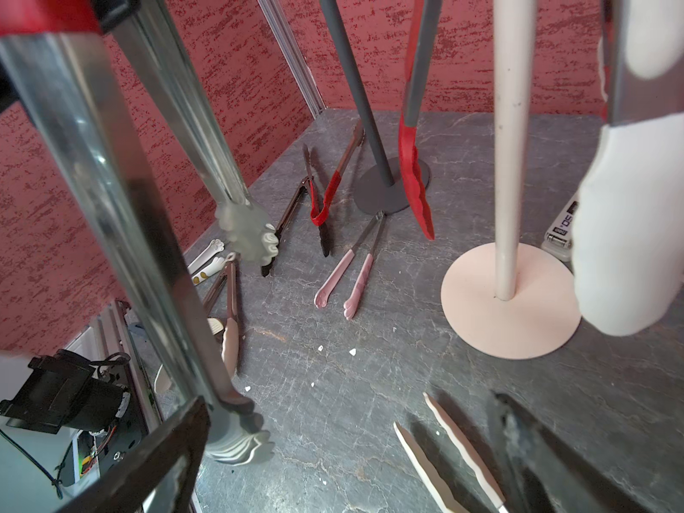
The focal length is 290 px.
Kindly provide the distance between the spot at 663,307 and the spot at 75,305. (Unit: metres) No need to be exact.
~0.91 metres

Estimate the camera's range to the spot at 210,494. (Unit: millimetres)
~345 millimetres

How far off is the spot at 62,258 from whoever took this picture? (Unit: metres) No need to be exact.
~0.61 metres

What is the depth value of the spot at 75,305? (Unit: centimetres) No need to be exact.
~65 centimetres

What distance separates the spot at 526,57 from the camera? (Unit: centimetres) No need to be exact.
~15 centimetres

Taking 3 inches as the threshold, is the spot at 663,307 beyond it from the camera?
yes

